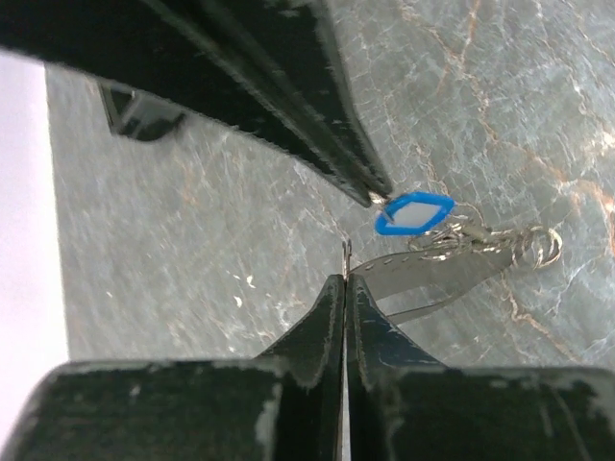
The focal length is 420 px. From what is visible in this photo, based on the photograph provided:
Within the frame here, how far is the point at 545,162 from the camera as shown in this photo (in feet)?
0.781

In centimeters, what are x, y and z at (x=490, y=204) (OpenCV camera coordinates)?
(11.8, -1.7, 25.7)

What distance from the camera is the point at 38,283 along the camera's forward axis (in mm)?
629

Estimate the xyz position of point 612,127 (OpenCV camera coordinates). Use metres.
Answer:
(0.172, -0.059, 0.217)

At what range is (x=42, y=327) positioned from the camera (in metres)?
0.614

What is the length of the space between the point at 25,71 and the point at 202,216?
49.8 centimetres

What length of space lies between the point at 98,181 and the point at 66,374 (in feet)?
1.974

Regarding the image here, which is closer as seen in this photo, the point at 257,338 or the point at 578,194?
the point at 578,194

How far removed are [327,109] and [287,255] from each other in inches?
10.62

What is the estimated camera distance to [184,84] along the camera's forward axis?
3.27 inches

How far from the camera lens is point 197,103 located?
0.087 m

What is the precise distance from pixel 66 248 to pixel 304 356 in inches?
25.11

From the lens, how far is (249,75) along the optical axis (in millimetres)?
87

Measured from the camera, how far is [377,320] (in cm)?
10.0

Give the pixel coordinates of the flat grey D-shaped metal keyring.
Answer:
(437, 272)

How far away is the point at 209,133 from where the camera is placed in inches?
17.30

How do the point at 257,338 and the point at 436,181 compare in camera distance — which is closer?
the point at 436,181

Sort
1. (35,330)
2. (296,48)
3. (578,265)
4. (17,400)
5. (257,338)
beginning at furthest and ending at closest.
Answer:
(35,330) > (17,400) > (257,338) > (578,265) > (296,48)
